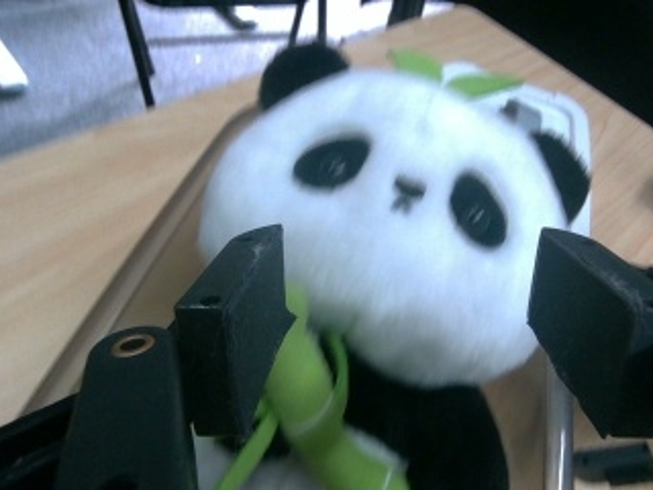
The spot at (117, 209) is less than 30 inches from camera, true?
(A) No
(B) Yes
(B)
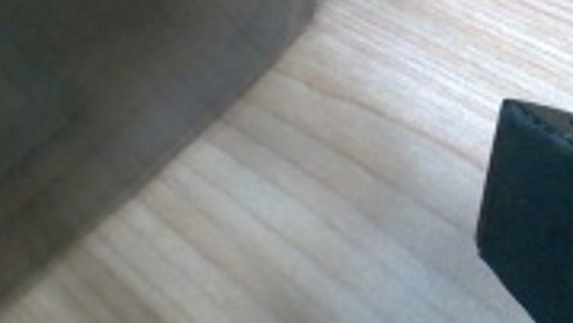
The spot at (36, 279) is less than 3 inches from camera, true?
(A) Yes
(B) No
(B)
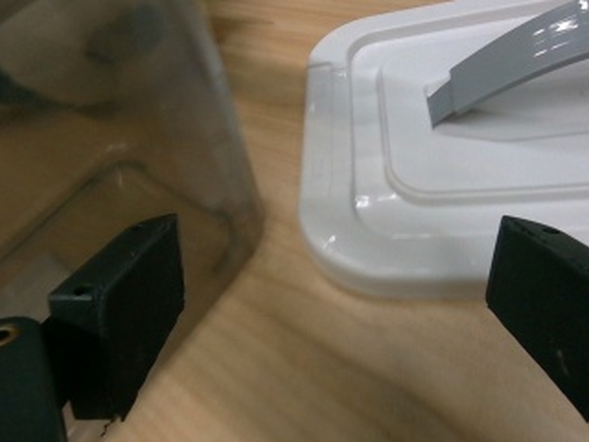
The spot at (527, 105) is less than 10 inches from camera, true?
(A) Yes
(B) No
(A)
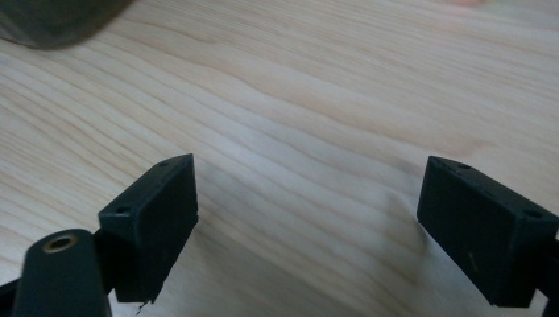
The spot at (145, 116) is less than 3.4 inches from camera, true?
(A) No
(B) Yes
(A)
